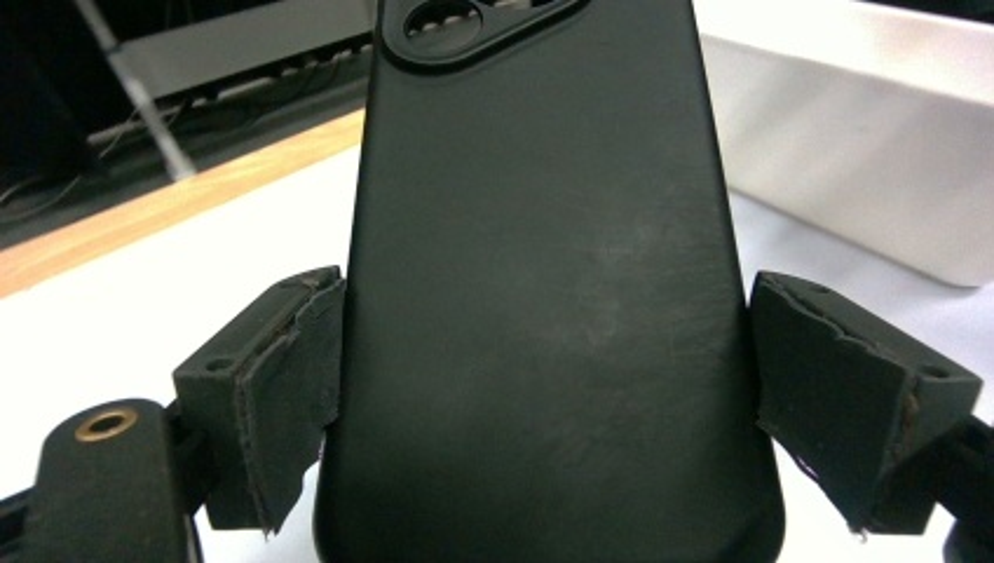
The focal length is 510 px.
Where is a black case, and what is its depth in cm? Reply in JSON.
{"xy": [547, 437], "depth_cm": 7.8}
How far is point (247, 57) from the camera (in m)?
1.506
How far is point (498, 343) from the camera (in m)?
0.082
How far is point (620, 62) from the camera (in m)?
0.098
